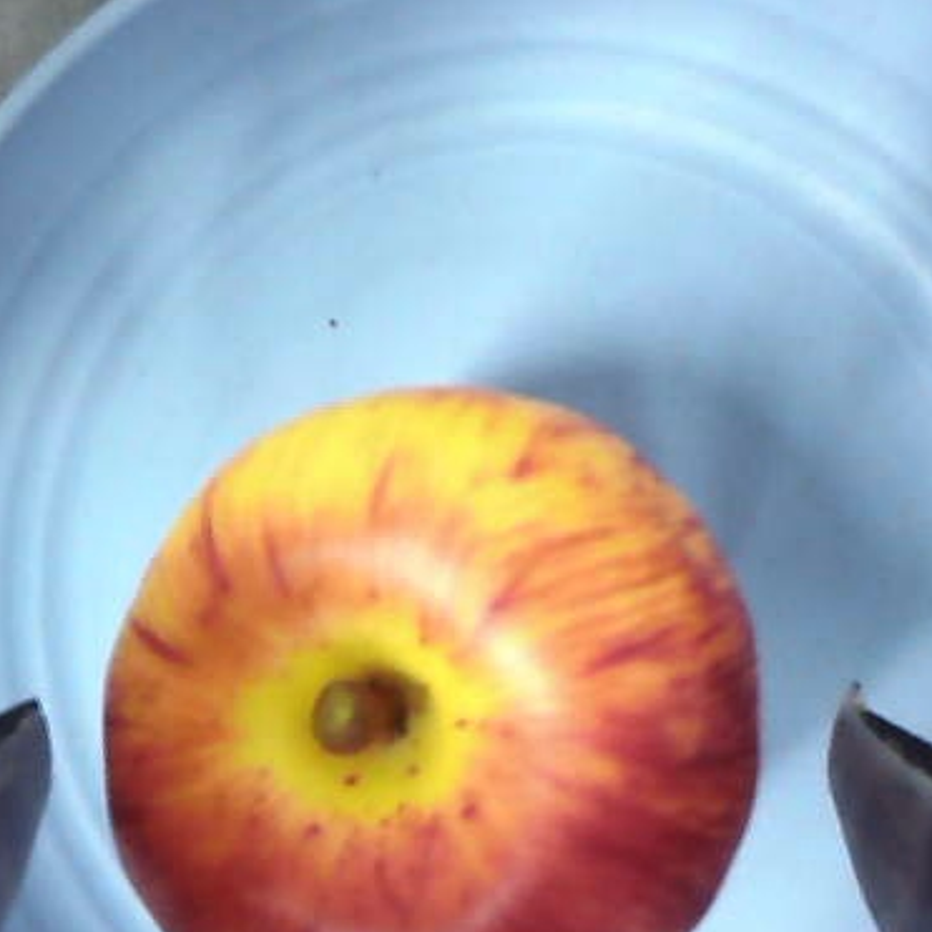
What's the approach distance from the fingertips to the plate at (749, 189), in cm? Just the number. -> 4.5
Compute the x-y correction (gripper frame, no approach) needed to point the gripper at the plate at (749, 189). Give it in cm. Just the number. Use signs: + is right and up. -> 4.0, 5.8
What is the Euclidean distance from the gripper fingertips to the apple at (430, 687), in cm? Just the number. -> 2.8
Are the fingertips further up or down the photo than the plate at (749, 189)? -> down
